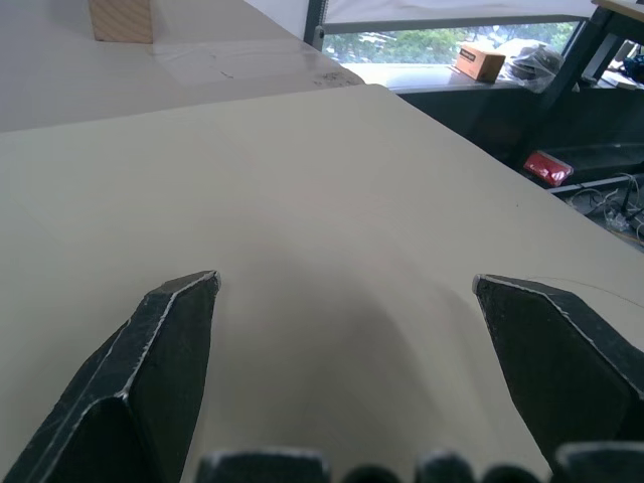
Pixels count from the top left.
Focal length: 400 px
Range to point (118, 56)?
about 0.234 m
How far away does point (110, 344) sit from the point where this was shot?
about 0.064 m
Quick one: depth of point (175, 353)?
about 0.070 m
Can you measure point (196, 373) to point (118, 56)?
about 0.227 m
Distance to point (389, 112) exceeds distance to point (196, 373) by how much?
about 0.167 m
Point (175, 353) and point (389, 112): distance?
about 0.213 m
